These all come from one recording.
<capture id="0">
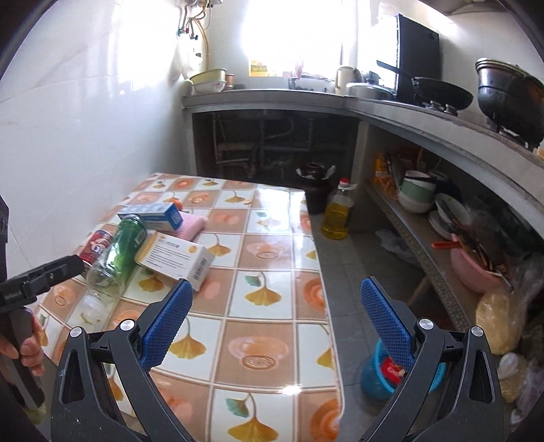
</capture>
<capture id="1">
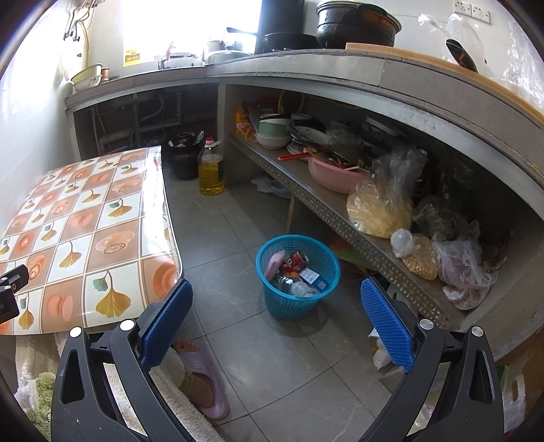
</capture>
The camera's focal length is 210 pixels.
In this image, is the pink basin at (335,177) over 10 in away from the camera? Yes.
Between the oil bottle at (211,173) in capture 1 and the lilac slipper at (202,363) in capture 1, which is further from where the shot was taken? Farther: the oil bottle
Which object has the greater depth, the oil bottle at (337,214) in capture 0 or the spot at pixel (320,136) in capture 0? Looks like the spot at pixel (320,136) in capture 0.
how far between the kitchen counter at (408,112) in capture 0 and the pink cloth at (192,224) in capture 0 approx 26.4 in
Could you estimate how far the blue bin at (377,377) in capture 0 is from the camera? It's roughly 15.1 in from the lens.
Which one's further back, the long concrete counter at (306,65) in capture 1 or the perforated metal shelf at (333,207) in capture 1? The perforated metal shelf is deeper.
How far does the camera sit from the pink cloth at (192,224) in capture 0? Approximately 15.7 in.
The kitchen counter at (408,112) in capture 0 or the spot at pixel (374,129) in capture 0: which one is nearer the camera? The kitchen counter at (408,112) in capture 0 is nearer.
